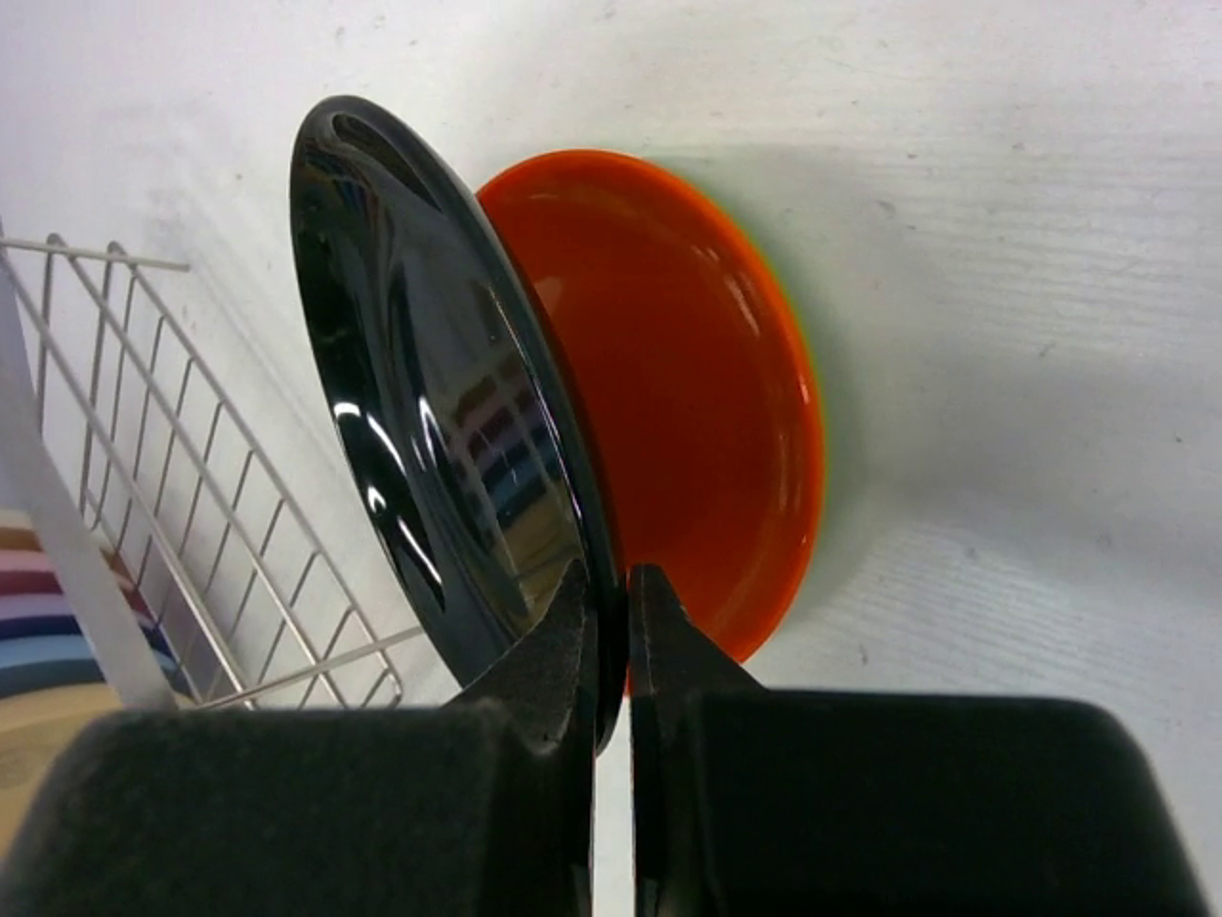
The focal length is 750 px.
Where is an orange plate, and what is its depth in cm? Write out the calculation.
Pixel: (673, 323)
Edges: (594, 151), (778, 620)
Size in pixels = sqrt((778 - 594)^2 + (620 - 151)^2) = 504 px
Actual size ≈ 12.3 cm
Depth = focal length * actual size / size in pixels = 750 * 12.3 / 504 = 18.3 cm
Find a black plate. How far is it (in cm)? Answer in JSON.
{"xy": [451, 409], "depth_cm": 19.4}
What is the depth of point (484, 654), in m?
0.210
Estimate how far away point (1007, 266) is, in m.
0.155
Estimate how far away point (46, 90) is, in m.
0.442
